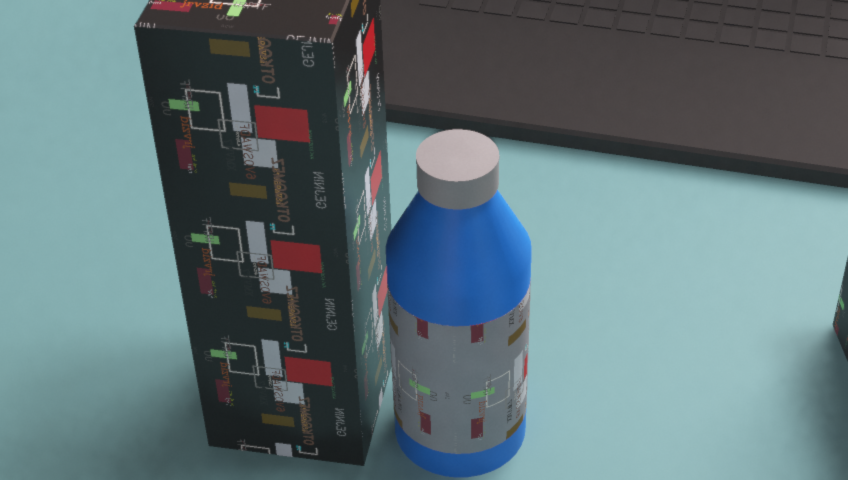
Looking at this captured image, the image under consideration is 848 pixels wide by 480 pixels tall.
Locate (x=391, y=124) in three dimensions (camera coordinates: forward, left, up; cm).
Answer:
(79.8, 1.7, 6.1)

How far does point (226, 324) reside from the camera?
58.0cm

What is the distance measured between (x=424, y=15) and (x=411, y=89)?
2.81 inches

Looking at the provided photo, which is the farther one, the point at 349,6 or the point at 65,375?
the point at 65,375

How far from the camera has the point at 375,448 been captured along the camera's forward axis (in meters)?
0.63

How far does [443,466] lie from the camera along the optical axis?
0.61 metres

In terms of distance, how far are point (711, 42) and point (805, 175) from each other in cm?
11.4

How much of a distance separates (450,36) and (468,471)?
0.30 m

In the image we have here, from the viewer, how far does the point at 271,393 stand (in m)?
0.60

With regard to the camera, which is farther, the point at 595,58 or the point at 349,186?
the point at 595,58

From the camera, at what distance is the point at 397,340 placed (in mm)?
585

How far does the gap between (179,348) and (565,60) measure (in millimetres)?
276

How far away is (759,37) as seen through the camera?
0.83 m

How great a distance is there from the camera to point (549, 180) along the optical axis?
760 millimetres

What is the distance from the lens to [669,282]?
0.70 m

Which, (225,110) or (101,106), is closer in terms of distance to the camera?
(225,110)

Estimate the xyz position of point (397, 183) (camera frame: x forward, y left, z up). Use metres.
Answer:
(0.761, 0.013, 0.029)
